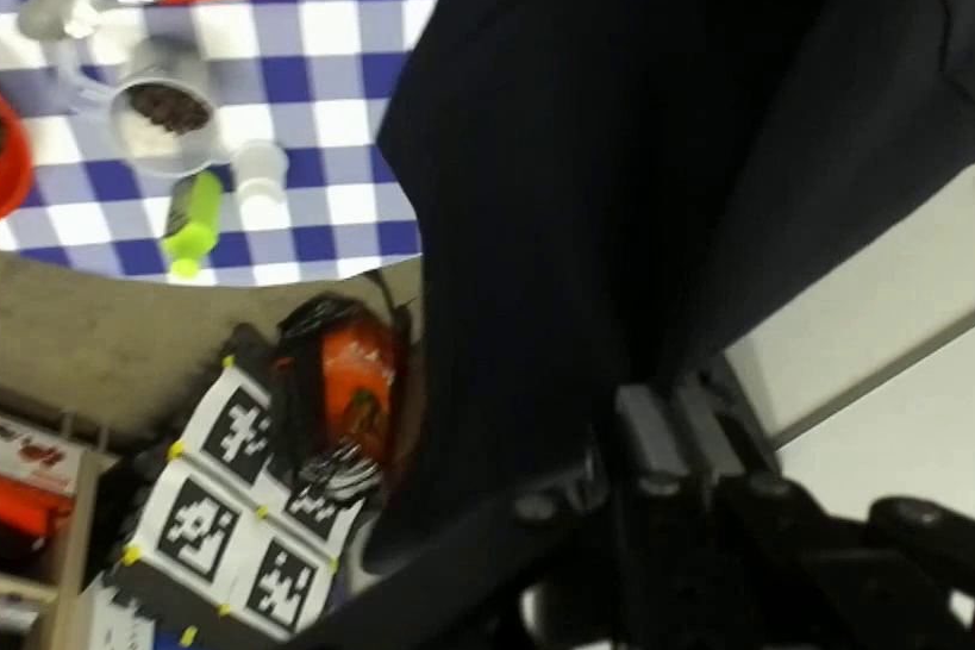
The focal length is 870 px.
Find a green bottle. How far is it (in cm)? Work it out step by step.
Position in the image: (187, 242)
Edge pixels: (180, 278), (205, 171)
Size in pixels = sqrt((205 - 180)^2 + (278 - 171)^2) = 110 px
Physical size: about 9.8 cm
Depth = focal length * physical size / size in pixels = 870 * 9.8 / 110 = 77.5 cm
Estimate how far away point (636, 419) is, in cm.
15.3
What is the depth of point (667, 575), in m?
0.100
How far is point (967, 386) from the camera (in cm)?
135.8
